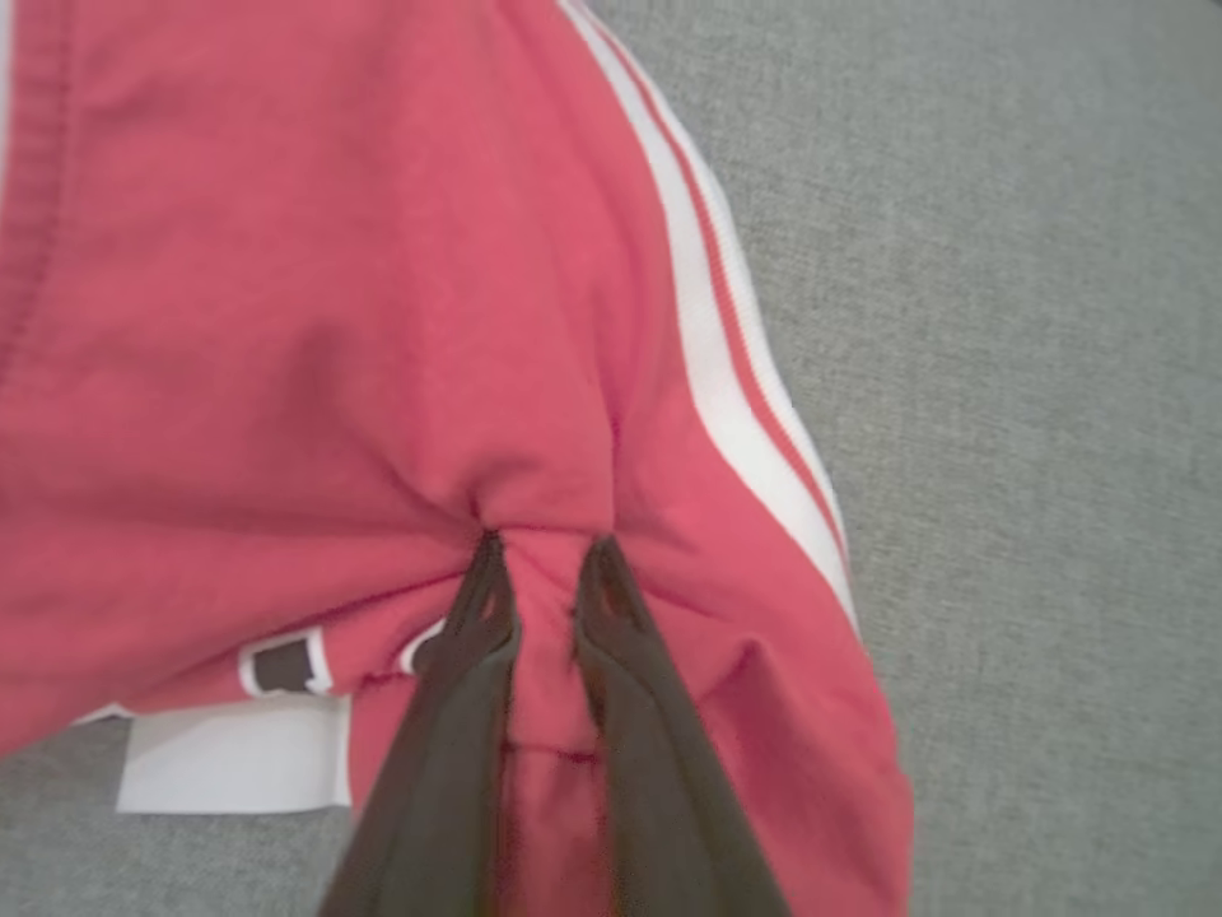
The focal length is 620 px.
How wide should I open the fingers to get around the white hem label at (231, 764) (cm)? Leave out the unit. 1.8
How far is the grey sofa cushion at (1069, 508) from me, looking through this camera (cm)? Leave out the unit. 12.3
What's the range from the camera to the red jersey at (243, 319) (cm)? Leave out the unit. 9.7
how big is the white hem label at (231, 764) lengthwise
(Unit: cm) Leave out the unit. 3.4
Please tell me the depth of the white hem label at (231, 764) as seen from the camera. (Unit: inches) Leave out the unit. 3.8
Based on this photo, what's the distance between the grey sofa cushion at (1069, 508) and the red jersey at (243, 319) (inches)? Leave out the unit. 6.2
